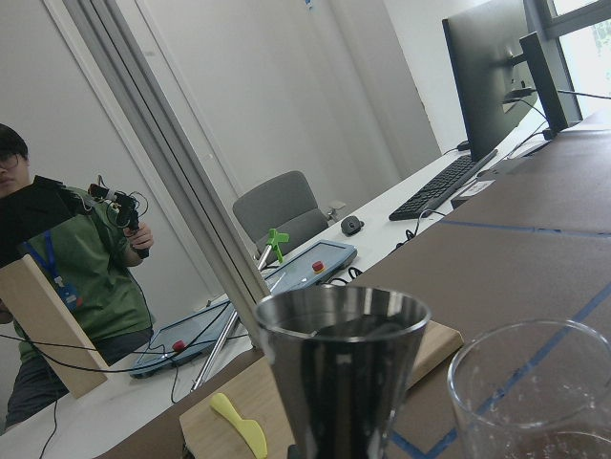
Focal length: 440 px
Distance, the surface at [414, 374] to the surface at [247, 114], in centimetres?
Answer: 235.1 cm.
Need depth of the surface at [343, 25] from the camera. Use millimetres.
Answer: 2474 mm.
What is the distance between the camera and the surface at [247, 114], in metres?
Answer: 2.628 m.
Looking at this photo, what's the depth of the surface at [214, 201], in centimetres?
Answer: 67.3 cm.
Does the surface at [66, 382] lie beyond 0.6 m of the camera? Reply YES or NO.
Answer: YES.
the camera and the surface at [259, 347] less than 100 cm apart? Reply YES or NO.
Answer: YES.
